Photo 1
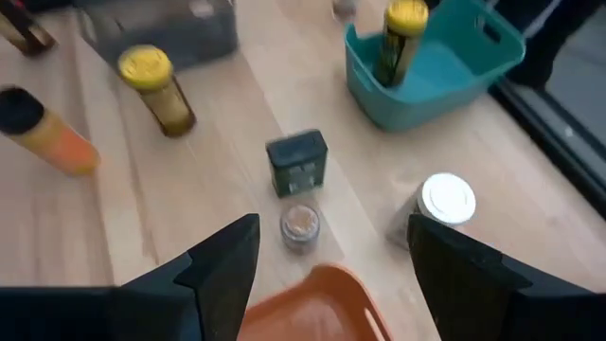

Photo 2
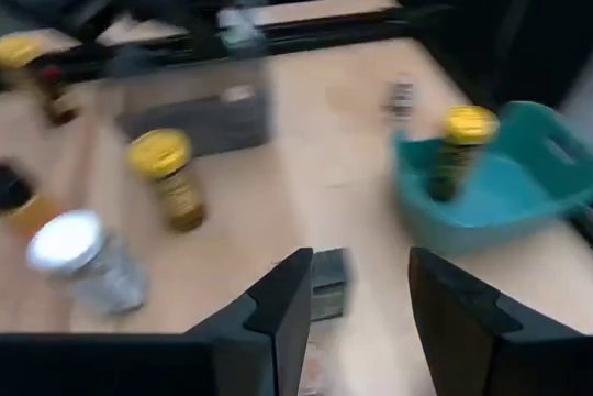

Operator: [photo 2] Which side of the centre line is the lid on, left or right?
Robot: left
